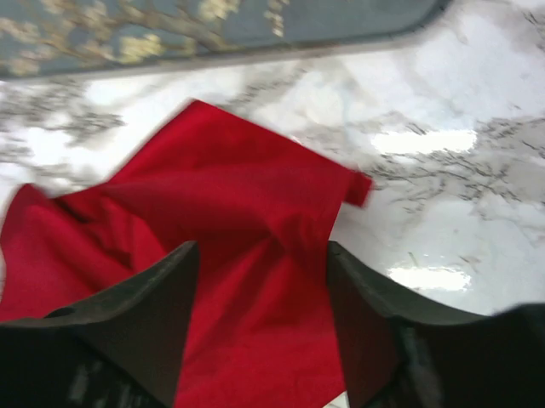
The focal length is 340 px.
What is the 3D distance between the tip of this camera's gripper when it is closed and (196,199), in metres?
0.14

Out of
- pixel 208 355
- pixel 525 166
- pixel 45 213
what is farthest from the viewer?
pixel 45 213

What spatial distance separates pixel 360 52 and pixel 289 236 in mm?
154

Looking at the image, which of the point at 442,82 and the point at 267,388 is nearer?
the point at 442,82

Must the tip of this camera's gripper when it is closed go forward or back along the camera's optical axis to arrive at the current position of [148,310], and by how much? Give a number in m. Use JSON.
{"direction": "back", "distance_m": 0.057}

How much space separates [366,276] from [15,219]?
14.79 inches

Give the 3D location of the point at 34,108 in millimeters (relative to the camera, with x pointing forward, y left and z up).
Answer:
(343, 250, 101)

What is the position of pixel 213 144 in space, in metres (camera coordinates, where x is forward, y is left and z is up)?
(0.288, 0.053, 0.053)

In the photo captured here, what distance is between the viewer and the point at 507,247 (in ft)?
0.82

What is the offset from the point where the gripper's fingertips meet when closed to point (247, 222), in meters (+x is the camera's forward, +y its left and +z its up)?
(0.114, 0.015, 0.007)

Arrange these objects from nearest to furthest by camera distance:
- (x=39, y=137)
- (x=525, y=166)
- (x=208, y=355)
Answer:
(x=525, y=166) < (x=208, y=355) < (x=39, y=137)

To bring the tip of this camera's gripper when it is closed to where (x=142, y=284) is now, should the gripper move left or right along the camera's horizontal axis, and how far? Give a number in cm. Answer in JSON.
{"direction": "left", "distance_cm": 3.2}

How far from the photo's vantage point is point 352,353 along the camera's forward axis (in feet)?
0.33

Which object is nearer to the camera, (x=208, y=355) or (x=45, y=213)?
(x=208, y=355)

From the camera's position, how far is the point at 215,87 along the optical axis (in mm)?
292

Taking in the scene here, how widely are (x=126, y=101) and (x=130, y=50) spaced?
46 millimetres

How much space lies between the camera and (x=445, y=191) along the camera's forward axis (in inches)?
10.09

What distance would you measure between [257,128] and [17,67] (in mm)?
265

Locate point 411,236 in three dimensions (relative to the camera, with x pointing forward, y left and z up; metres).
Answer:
(0.267, -0.110, -0.025)

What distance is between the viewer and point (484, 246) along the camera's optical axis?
0.25m

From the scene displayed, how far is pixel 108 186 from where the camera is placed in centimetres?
30.9

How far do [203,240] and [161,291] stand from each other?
17.9 cm

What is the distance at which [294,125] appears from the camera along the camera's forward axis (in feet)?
0.91

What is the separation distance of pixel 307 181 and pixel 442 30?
0.488 feet

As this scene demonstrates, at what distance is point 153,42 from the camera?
29.6 centimetres

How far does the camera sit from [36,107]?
1.123 feet

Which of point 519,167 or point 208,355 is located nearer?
point 519,167
